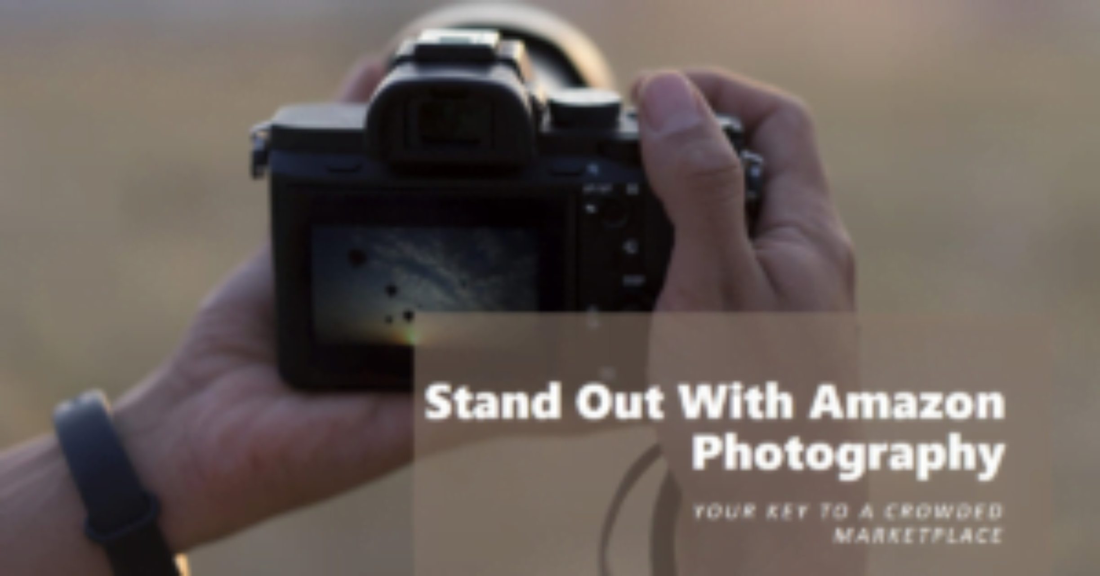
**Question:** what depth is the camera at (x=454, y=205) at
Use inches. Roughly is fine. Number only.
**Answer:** 21

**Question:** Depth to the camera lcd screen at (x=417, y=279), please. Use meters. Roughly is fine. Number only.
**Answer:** 0.54

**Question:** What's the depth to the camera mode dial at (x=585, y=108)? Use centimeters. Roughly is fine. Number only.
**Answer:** 54

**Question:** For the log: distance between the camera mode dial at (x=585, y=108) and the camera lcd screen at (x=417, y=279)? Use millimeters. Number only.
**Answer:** 63

